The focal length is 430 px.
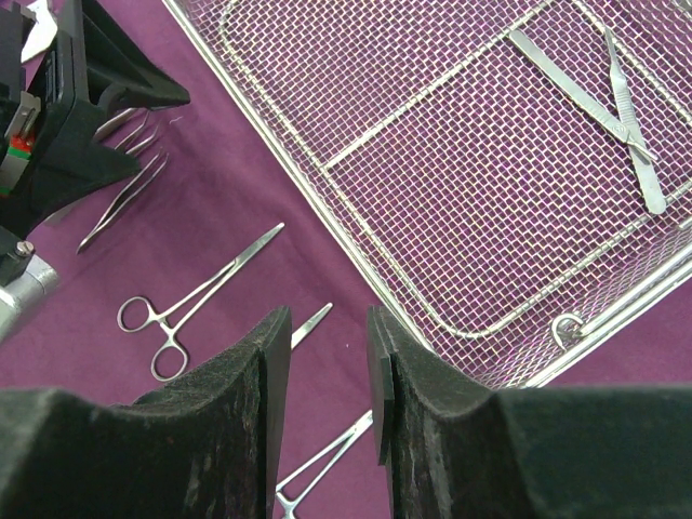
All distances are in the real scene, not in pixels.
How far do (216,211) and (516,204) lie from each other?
207mm

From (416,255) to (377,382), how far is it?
0.610ft

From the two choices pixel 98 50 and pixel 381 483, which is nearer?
pixel 98 50

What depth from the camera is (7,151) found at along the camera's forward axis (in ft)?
0.55

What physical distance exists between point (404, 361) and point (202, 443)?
0.163 feet

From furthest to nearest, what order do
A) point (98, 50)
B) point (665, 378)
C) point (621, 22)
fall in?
point (621, 22)
point (665, 378)
point (98, 50)

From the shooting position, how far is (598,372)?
0.26 m

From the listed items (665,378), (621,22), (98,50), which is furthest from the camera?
(621,22)

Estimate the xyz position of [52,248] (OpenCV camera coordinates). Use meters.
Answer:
(-0.225, -0.010, 0.320)

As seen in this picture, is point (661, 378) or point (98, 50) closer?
point (98, 50)

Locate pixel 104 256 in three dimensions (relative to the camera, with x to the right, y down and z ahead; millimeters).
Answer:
(-181, -4, 314)

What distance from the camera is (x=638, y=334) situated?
0.26 metres

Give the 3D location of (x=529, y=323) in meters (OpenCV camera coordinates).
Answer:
(0.118, 0.040, 0.275)

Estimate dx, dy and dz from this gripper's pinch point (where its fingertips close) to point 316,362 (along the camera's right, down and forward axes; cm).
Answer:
(-1.5, 5.0, 13.9)

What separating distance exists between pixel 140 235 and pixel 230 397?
277mm

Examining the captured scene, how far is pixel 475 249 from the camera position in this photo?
28.1cm

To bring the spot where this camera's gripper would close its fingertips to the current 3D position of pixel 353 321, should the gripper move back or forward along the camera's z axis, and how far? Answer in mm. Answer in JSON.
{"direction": "forward", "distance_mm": 139}

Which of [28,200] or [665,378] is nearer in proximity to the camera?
[28,200]

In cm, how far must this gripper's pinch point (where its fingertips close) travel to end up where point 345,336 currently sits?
14.3

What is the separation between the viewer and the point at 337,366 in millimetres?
287

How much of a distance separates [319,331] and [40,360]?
21.2 centimetres

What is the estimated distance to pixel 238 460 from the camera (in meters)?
0.07

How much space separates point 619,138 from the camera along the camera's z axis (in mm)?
275

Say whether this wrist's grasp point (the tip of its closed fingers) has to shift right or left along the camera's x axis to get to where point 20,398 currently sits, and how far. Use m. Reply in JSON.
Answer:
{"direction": "left", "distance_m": 0.020}

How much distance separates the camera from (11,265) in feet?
0.49

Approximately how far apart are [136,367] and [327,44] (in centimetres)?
27.1

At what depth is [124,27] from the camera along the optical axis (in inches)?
12.98
